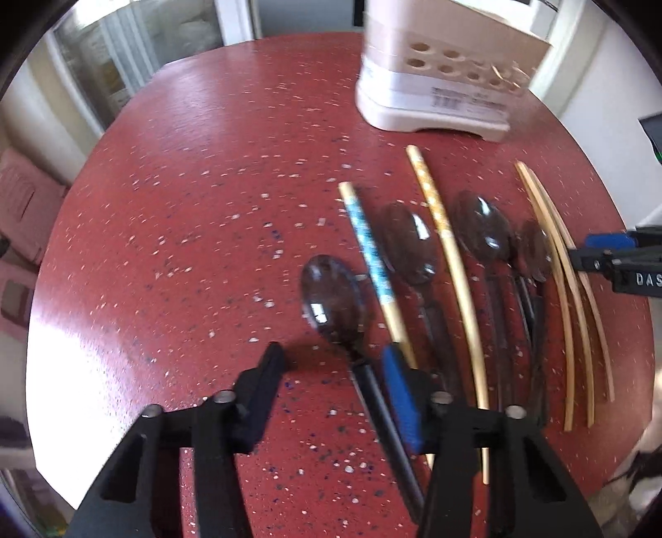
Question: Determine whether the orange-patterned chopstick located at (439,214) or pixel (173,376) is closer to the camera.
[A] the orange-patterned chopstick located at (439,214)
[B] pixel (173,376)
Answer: [B]

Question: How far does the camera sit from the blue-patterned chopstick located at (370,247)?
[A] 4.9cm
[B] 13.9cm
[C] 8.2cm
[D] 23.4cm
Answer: [B]

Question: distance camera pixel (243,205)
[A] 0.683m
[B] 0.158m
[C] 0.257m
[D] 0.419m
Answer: [B]

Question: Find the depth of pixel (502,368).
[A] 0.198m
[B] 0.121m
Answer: [B]

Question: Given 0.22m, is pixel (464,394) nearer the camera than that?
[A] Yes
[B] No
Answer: [A]

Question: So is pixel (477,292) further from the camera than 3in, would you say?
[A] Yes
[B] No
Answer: [A]

